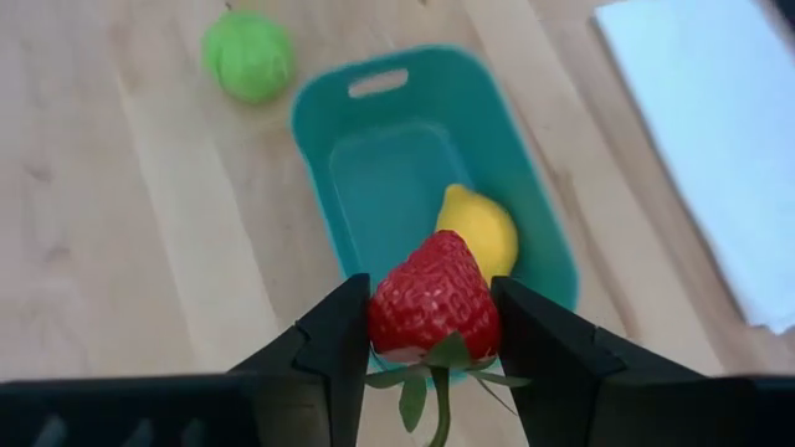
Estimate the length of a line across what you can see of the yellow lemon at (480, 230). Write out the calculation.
True size ≈ 5.4 cm
Edge pixels: (444, 191), (513, 266)
Apparent size = √((513 - 444)² + (266 - 191)²) = 102 px
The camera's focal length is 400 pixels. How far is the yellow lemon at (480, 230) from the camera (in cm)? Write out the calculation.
Distance = focal length · true size / apparent size = 400 · 5.4 / 102 = 21.2 cm
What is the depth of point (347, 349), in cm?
7.0
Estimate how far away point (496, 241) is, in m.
0.200
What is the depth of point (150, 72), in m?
0.244
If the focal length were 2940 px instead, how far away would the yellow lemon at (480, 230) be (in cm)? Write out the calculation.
Distance = focal length · true size / apparent size = 2940 · 5.4 / 102 = 155.6 cm
